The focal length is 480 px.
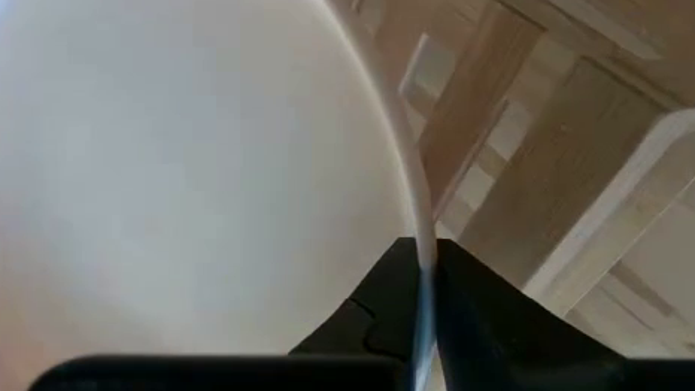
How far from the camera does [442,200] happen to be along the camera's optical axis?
121mm

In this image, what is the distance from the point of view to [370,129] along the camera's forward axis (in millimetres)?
111

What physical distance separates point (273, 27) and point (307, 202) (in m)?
0.044

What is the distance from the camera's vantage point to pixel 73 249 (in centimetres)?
17.4

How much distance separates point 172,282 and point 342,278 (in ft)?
0.211

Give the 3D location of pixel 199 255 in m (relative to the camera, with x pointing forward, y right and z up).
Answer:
(0.152, -0.045, -0.018)

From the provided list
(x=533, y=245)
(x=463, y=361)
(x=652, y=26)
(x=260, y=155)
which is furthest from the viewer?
(x=652, y=26)

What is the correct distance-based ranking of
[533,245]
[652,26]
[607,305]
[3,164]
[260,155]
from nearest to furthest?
[533,245] < [260,155] < [3,164] < [652,26] < [607,305]

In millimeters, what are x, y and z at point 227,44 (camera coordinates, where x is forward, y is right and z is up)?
(125, -30, 39)

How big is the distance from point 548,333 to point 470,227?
54 millimetres

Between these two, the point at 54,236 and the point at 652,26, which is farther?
the point at 652,26

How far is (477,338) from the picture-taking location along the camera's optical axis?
0.229 feet

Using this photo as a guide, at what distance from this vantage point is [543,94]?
9.5cm

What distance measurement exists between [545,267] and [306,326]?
0.066 meters

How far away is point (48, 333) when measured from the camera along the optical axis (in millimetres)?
179

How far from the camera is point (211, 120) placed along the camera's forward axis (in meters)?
0.136

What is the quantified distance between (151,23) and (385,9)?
2.51 inches

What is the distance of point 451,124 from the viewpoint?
0.114 meters

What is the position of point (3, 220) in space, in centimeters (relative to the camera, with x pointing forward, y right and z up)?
(17.9, -12.0, -0.8)

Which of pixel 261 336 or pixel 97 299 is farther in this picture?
pixel 97 299

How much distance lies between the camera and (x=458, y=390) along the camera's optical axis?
0.265 ft

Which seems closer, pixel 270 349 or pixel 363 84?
pixel 363 84
